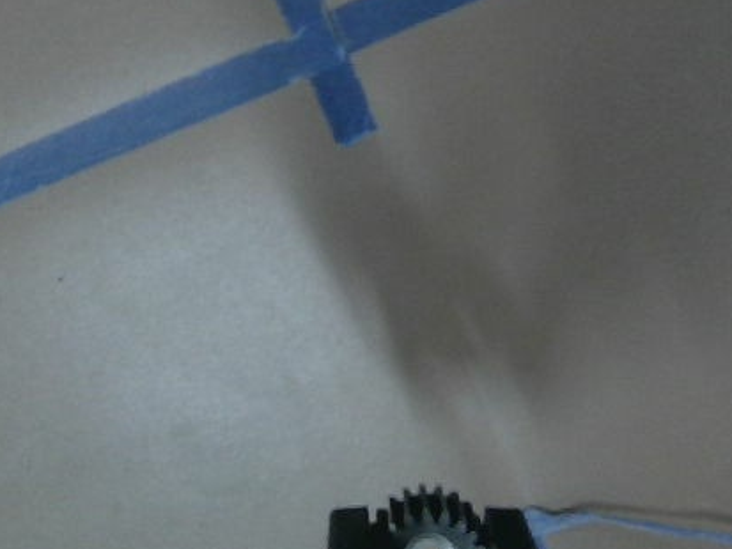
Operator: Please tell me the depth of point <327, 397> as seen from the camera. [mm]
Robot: 199 mm
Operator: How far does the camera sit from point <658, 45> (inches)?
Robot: 6.9 in
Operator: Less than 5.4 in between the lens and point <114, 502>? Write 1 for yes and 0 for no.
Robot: 0
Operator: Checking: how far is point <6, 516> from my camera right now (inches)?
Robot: 8.2 in
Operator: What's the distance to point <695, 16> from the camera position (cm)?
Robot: 17.4 cm
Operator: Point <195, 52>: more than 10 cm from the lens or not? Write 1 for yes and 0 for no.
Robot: 1
